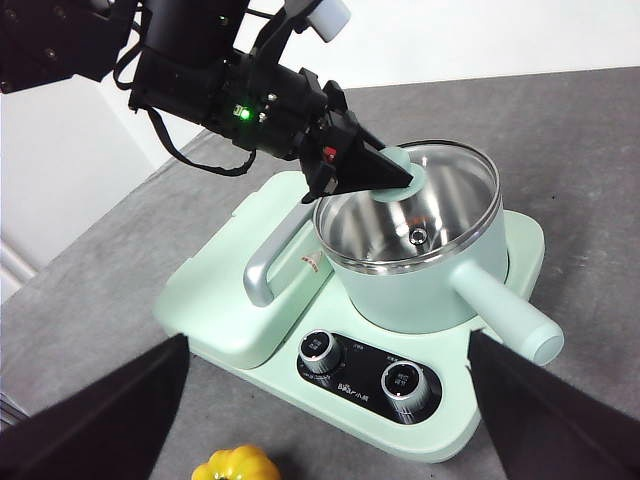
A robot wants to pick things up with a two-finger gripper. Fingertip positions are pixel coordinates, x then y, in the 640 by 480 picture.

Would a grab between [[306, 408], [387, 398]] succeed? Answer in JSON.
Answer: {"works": false, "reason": "finger_hits_object"}

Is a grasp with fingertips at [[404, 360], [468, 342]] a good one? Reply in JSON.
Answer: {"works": false, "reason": "slips"}

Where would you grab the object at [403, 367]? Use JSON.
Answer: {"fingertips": [[375, 393], [440, 384]]}

